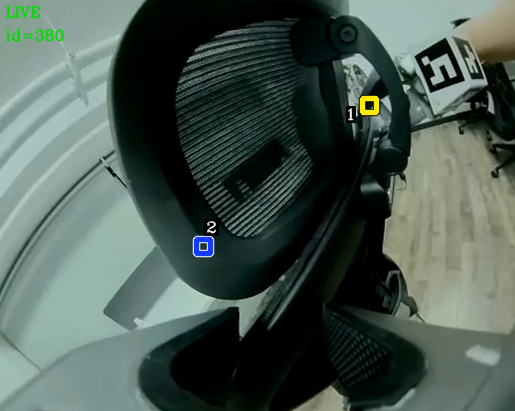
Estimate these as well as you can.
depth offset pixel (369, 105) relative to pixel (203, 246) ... 7 inches
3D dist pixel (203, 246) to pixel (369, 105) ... 13 inches
